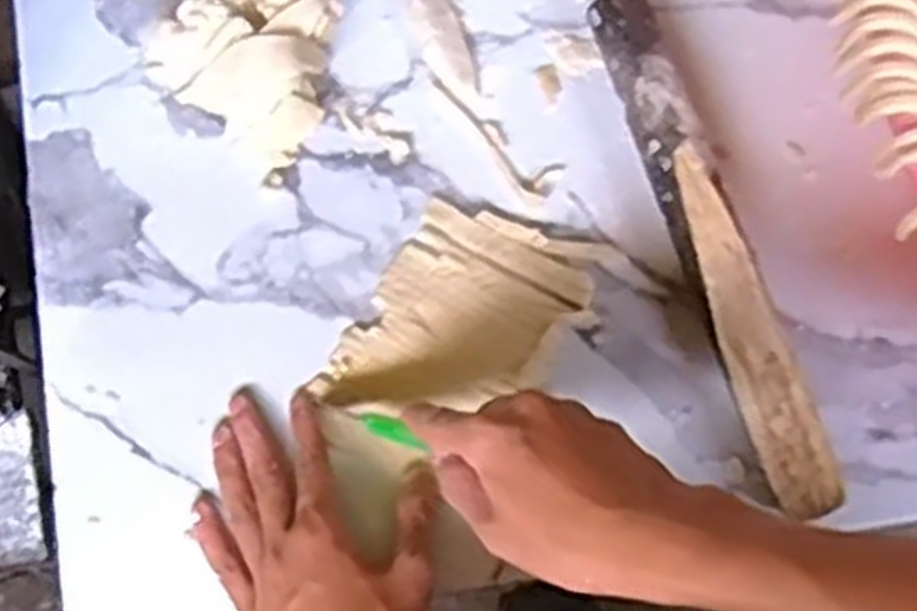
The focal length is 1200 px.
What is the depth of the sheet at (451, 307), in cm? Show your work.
Opposite edges: (492, 212), (353, 415)
Physical span ≈ 13.4 cm
Apparent span = √((492 − 353)² + (415 − 212)²) = 246 px
Distance = focal length × physical span ÷ apparent span = 1200 × 13.4 ÷ 246 = 65.4 cm
